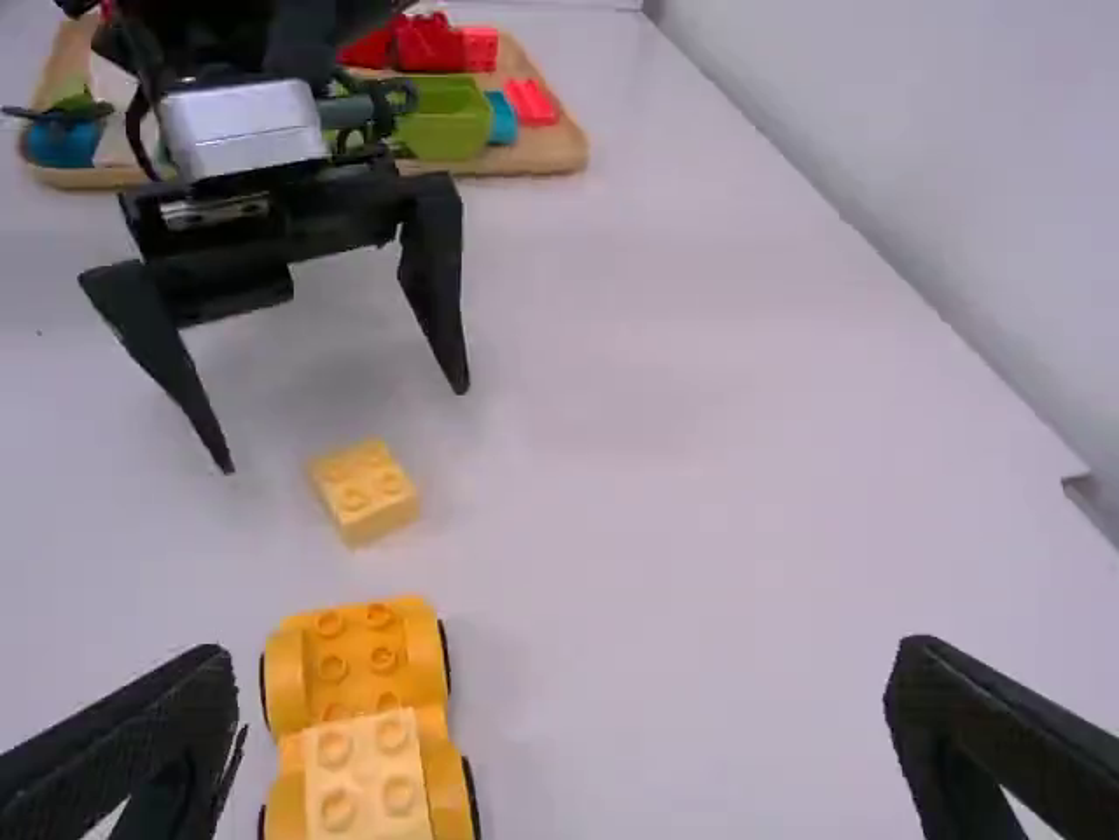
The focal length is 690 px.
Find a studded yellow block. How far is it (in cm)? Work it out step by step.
Location: (362, 485)
Endpoints: (346, 451), (388, 531)
Span in the image = √((388 - 346)² + (531 - 451)²) = 90 px
Actual span ≈ 3.8 cm
Depth = focal length × actual span / span in the image = 690 × 3.8 / 90 = 29.1 cm
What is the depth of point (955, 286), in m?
0.476
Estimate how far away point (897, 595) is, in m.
0.304
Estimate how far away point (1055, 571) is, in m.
0.327
